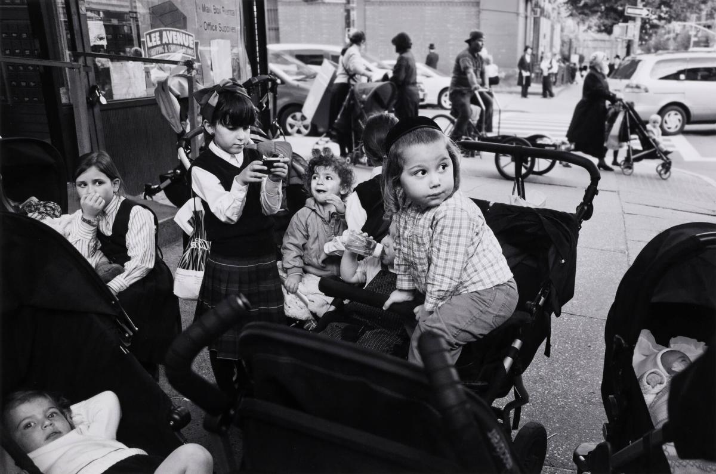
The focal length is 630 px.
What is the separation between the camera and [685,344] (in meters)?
2.33

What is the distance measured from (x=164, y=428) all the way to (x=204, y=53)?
5.06 metres

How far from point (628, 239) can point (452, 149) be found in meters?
4.71

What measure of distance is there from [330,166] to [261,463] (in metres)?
1.95

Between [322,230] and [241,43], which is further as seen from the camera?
[241,43]

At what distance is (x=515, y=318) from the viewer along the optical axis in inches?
87.4

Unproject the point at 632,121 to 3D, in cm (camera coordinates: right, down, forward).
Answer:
(416, -175, 955)

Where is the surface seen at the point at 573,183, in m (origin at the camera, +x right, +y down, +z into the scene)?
(3.04, -0.75, 8.89)

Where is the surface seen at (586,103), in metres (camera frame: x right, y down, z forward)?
(3.51, -2.05, 9.64)

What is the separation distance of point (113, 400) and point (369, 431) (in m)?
1.30

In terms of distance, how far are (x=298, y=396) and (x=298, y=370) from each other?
7cm

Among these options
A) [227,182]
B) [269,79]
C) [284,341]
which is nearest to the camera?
[284,341]

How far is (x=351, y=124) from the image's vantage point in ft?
31.9

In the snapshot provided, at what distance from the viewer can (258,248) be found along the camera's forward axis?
2.87 m

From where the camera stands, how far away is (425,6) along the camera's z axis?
29.0 meters

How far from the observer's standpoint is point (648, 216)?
23.9ft

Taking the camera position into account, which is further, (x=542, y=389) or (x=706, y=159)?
(x=706, y=159)

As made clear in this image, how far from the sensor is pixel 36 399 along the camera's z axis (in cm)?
224

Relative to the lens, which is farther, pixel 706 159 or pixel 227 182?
pixel 706 159

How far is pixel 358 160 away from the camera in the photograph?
970 cm

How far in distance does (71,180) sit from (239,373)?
189 inches

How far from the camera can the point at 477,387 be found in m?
2.20

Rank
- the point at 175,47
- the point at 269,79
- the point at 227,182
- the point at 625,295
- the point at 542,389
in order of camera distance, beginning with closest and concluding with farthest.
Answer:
the point at 625,295
the point at 227,182
the point at 542,389
the point at 269,79
the point at 175,47
